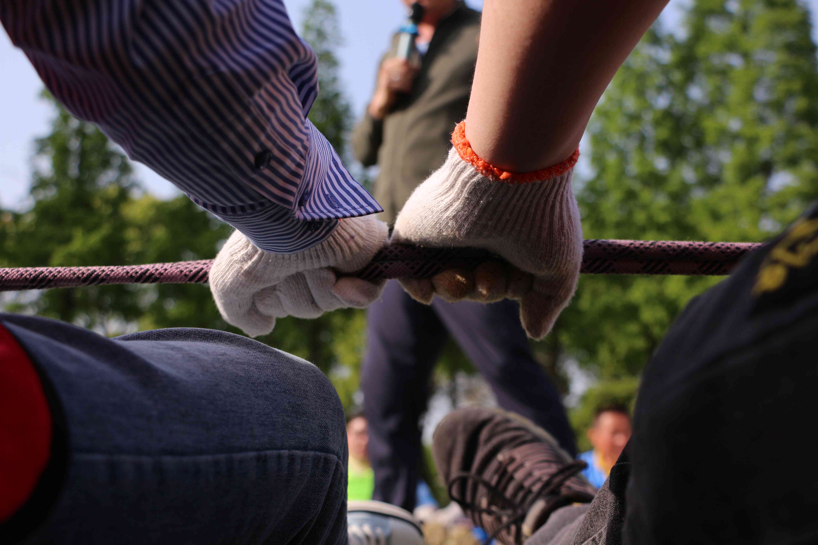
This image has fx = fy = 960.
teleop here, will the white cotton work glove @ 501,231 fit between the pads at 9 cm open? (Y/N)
N
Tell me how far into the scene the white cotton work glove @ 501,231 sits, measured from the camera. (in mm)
592
